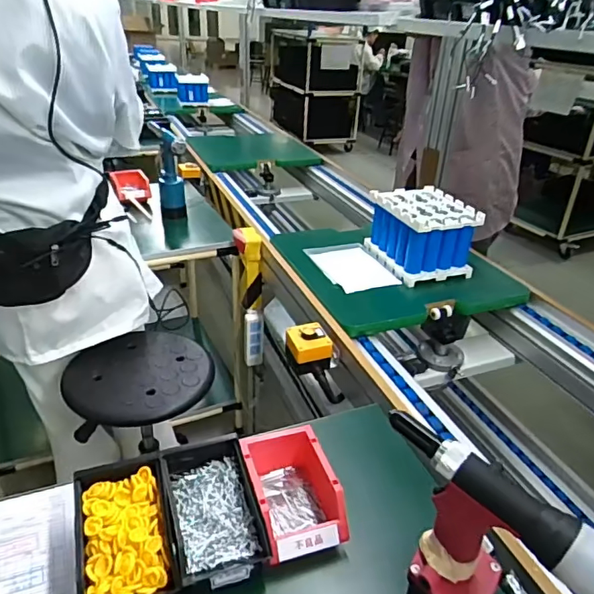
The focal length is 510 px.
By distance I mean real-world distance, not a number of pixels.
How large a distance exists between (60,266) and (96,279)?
0.093 metres

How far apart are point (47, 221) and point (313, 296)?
56.7 cm

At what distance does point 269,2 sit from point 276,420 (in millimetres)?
1610

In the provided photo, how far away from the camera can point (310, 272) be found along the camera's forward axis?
48.61 inches

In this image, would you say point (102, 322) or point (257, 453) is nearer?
point (257, 453)

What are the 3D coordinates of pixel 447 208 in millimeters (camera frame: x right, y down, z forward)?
(356, -209, 1196)

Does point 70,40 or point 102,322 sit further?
point 102,322

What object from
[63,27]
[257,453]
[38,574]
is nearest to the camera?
[38,574]

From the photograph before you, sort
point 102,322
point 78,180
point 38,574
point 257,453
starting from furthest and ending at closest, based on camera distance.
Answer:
point 102,322 > point 78,180 > point 257,453 > point 38,574

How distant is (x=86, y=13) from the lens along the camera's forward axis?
84.6 cm

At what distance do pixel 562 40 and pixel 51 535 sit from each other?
1.013 m

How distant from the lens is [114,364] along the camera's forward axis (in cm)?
110.0

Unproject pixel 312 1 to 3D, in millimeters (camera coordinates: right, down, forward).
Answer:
(52, -1025, 1753)

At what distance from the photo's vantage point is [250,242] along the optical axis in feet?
4.521

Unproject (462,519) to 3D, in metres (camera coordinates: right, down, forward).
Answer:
(0.157, 0.211, 0.478)

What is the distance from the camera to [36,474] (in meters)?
1.493

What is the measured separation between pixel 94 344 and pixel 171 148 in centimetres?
63.5

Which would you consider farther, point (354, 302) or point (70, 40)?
point (354, 302)

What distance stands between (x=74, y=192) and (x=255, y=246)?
498 mm

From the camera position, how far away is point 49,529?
2.113 feet

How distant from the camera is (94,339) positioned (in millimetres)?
1128

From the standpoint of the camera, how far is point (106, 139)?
100.4cm

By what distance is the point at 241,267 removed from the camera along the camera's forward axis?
1444mm
